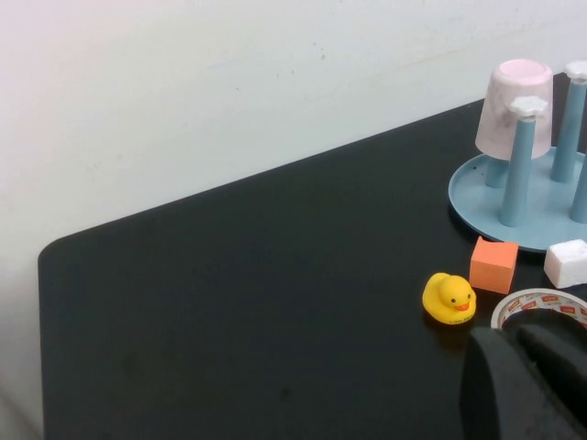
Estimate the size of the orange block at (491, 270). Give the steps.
True span ≈ 4.6 cm
Opposite edges: (488, 290), (496, 243)
Span in the image = √((496 - 488)² + (290 - 243)²) = 48 px
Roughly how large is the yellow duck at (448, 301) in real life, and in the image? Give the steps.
True span ≈ 4.4 cm
Opposite edges: (444, 323), (454, 276)
Span in the image = √((454 - 444)² + (323 - 276)²) = 48 px
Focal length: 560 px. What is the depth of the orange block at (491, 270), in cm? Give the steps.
Distance from the camera = focal length × true span / span in the image = 560 × 4.6 / 48 = 53.7 cm
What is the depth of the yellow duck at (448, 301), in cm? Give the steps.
Distance from the camera = focal length × true span / span in the image = 560 × 4.4 / 48 = 51.3 cm
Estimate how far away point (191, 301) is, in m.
0.563
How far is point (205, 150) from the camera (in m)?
0.689
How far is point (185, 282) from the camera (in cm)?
58.6
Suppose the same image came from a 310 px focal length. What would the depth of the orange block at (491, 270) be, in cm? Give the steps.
Distance from the camera = focal length × true span / span in the image = 310 × 4.6 / 48 = 29.7 cm
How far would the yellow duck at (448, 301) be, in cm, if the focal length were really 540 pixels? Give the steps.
Distance from the camera = focal length × true span / span in the image = 540 × 4.4 / 48 = 49.5 cm
